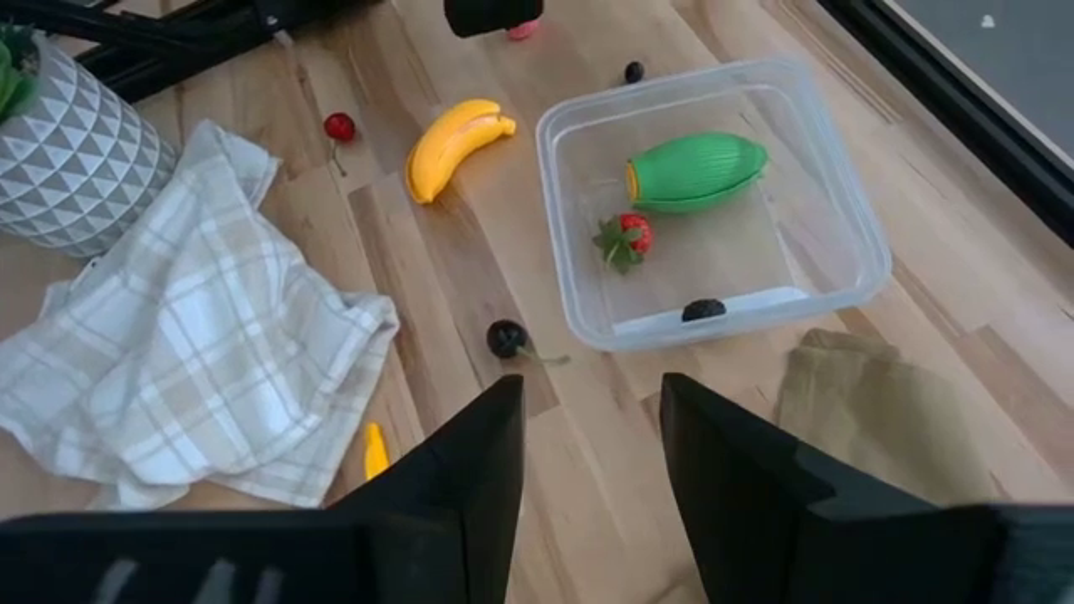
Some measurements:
Moving a pointer leftward across the image, is the strawberry at pixel (625, 240) reached after the red berry at pixel (341, 128)?
no
If the dark berry at pixel (635, 69) were mistakenly moved to exactly where the red berry at pixel (341, 128) is, would it shift to the left or right?
left
